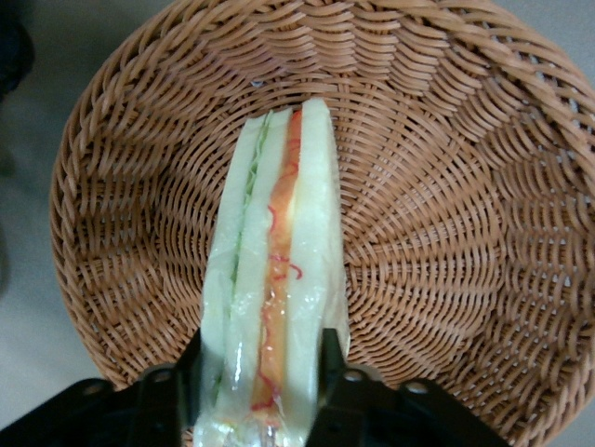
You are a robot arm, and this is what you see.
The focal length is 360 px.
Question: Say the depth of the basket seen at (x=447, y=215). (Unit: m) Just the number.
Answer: 0.197

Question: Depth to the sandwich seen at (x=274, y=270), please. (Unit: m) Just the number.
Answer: 0.135

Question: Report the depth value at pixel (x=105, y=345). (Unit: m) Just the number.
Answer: 0.225

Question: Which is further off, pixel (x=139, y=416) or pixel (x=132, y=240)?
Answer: pixel (x=132, y=240)

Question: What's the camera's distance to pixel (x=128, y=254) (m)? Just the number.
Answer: 0.229

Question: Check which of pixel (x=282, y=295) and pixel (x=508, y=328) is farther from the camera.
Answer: pixel (x=508, y=328)

